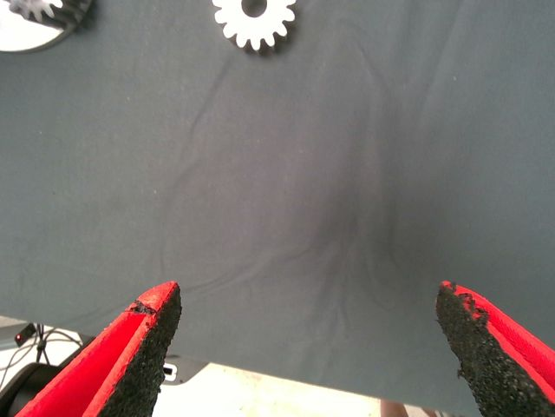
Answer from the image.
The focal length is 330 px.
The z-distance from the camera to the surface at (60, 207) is 26.9 cm.
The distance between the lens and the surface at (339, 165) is 25.8 cm.
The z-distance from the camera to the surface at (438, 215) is 26.8 cm.
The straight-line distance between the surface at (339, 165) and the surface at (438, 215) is 9.1 cm.
